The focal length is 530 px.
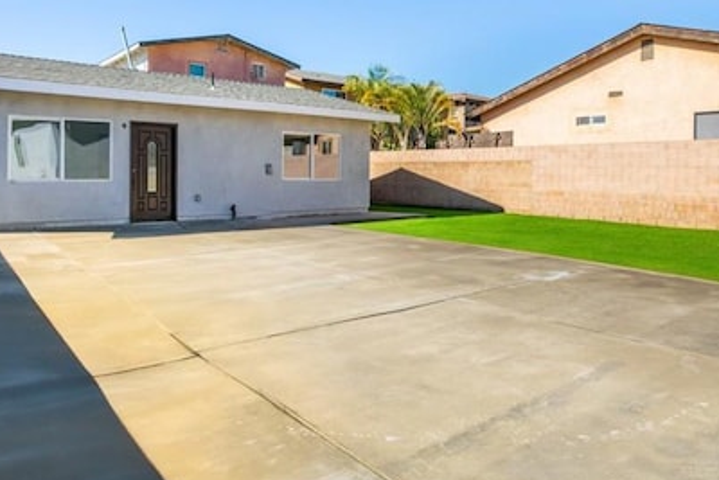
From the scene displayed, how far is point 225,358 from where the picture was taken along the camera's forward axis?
361 cm

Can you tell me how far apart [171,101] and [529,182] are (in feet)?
31.3

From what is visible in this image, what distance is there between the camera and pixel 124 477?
2.21 meters

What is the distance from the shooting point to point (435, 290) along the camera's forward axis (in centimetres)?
582

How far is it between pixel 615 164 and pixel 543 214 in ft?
7.56

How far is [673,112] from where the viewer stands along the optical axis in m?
15.1

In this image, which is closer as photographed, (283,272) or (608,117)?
(283,272)

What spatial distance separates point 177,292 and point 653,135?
14.6 meters

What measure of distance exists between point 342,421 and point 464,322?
208 cm

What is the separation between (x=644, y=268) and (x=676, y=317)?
2669 millimetres

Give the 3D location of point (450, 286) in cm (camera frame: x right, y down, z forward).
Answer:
(98, 48, 601)

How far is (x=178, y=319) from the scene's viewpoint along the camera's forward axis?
177 inches

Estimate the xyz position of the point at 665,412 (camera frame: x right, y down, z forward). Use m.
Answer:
(1.61, 0.89, 3.05)

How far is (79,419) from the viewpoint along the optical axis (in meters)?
2.69

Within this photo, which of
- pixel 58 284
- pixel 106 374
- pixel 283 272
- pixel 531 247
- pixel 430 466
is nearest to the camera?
pixel 430 466

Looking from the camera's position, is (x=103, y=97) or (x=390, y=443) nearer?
(x=390, y=443)

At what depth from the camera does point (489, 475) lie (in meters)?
2.36

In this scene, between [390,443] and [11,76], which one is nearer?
[390,443]

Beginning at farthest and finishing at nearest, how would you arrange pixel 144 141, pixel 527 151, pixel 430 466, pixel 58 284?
pixel 527 151
pixel 144 141
pixel 58 284
pixel 430 466

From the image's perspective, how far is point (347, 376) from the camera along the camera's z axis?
3.38 metres

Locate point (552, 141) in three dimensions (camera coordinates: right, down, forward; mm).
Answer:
(6400, -3375, 17973)

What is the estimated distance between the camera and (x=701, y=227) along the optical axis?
1178 cm

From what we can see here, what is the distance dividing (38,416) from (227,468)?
1125 mm
